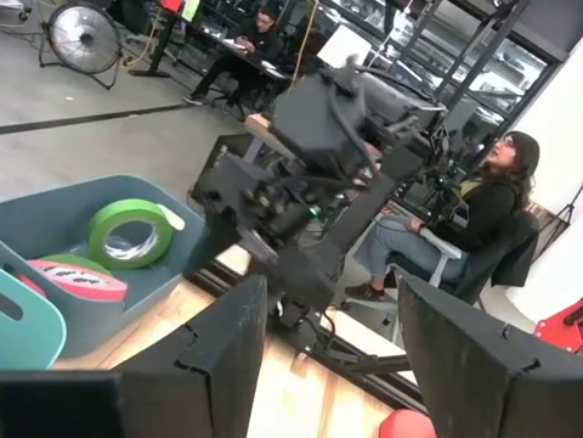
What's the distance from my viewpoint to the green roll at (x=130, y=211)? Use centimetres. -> 56.1
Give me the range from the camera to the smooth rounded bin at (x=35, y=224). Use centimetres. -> 50.3
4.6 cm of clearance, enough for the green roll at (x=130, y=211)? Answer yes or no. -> No.
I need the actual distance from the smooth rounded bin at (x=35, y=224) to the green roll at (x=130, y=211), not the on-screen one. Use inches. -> 4.6
